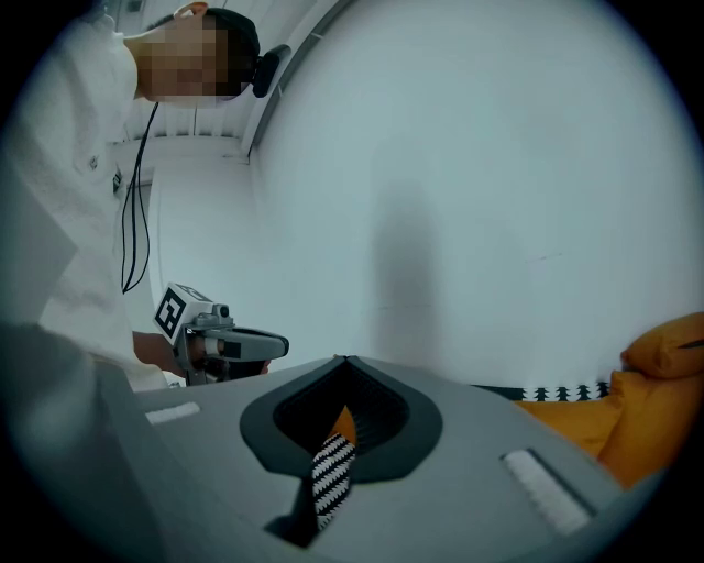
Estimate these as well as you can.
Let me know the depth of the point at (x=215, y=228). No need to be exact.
Approx. 123 centimetres
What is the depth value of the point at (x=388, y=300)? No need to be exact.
Approx. 63 centimetres
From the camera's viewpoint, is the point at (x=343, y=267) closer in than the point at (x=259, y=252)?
Yes
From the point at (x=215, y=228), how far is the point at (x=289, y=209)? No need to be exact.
Approx. 82 centimetres
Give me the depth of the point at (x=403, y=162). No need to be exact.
Approx. 47 centimetres
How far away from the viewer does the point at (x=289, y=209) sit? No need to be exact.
Approx. 107 centimetres
